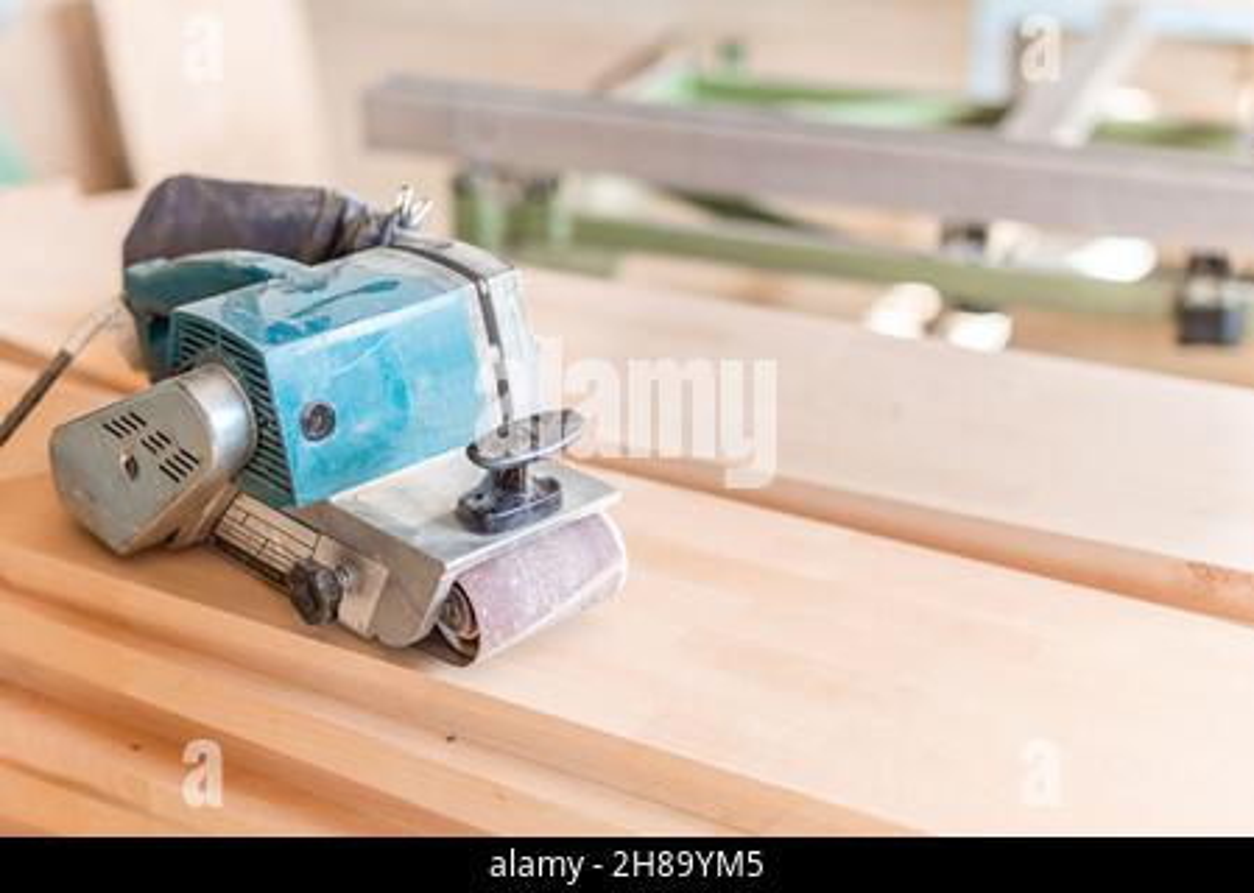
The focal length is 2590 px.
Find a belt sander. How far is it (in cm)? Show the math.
Location: (342, 419)
Edges: (129, 280), (610, 593)
Apparent span = √((610 − 129)² + (593 − 280)²) = 574 px
Real span ≈ 30.0 cm
Depth = focal length × real span ÷ apparent span = 2590 × 30.0 ÷ 574 = 135.4 cm
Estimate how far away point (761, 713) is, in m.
1.310
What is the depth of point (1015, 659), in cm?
136.3
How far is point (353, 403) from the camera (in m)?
1.327
